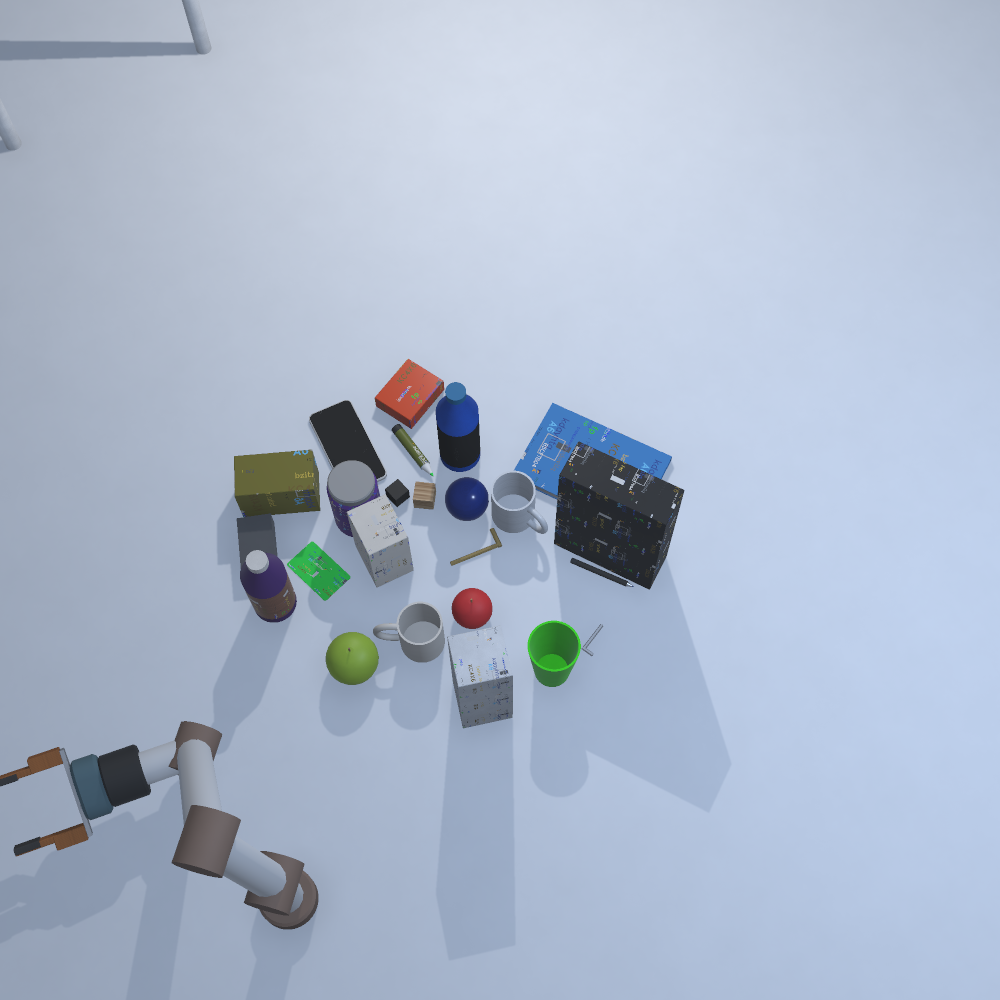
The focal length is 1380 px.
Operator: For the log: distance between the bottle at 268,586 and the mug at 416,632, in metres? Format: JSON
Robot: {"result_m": 0.24}
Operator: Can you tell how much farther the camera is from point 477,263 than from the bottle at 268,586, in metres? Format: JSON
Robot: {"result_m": 0.37}
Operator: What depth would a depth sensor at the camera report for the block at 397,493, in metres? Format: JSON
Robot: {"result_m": 2.10}
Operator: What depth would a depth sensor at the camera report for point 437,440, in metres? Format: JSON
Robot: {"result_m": 2.16}
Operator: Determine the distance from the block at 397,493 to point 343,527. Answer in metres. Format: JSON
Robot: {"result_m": 0.10}
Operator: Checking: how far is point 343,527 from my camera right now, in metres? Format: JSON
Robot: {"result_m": 2.07}
